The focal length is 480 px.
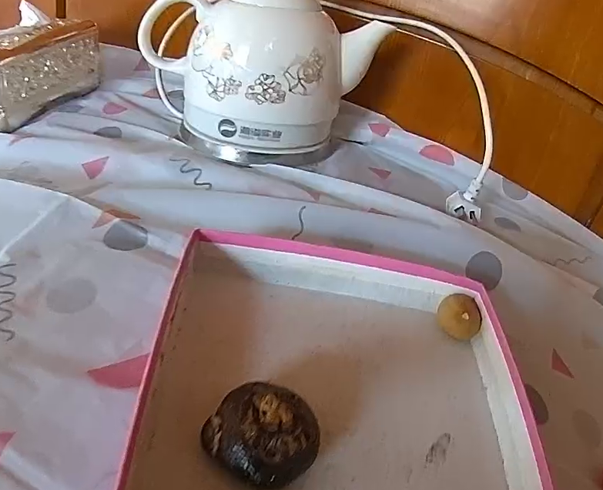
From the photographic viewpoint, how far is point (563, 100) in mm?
432

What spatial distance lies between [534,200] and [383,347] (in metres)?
0.311

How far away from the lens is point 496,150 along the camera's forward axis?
49.1cm

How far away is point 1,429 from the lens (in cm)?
17.1

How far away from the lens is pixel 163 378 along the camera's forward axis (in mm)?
206

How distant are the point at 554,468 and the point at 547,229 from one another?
0.987ft

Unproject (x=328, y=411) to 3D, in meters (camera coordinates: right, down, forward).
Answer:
(0.014, 0.079, 0.219)

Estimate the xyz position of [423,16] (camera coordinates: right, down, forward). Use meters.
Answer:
(0.134, -0.252, 0.456)

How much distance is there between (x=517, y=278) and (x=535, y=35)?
0.873 feet

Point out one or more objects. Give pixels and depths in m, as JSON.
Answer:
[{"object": "small tan fruit", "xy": [459, 316], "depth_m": 0.277}, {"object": "silver tissue box", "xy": [21, 73], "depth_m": 0.426}, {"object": "white floral electric kettle", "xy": [261, 70], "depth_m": 0.383}, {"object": "pink-rimmed tray", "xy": [159, 354], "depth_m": 0.200}, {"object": "dark round fruit", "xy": [261, 434], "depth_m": 0.173}]

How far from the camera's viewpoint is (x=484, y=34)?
0.438 meters

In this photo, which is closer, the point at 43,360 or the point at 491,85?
the point at 43,360

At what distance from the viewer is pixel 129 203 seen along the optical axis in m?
0.334

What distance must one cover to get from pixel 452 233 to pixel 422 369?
5.17 inches

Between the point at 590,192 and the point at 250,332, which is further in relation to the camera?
the point at 590,192

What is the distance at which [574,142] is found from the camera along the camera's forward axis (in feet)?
1.463

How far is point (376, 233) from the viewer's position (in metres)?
0.346

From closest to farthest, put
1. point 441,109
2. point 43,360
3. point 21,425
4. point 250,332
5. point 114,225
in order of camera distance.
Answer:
1. point 21,425
2. point 43,360
3. point 250,332
4. point 114,225
5. point 441,109
